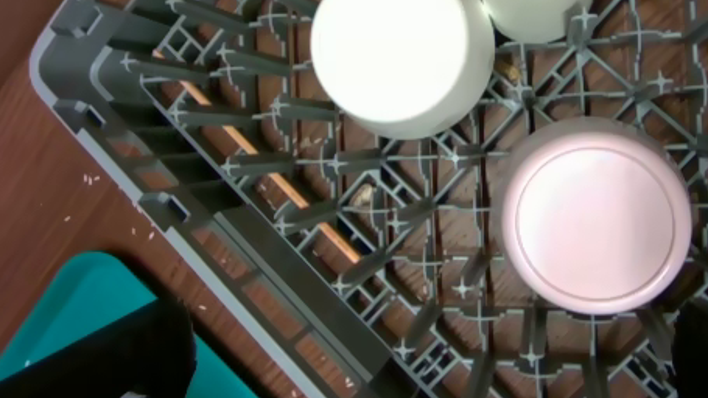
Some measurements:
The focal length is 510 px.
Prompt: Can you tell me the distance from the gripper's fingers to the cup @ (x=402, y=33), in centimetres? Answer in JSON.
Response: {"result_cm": 22}

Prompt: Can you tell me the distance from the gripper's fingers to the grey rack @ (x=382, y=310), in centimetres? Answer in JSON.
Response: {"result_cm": 31}

